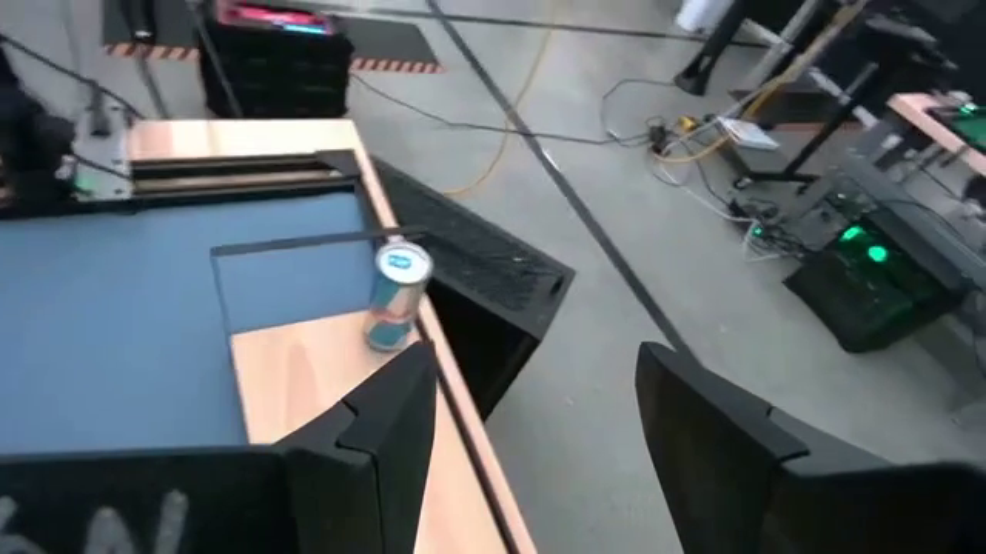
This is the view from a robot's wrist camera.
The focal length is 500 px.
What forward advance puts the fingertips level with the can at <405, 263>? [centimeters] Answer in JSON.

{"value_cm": 36.3}

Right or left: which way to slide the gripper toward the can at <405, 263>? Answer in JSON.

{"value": "left"}

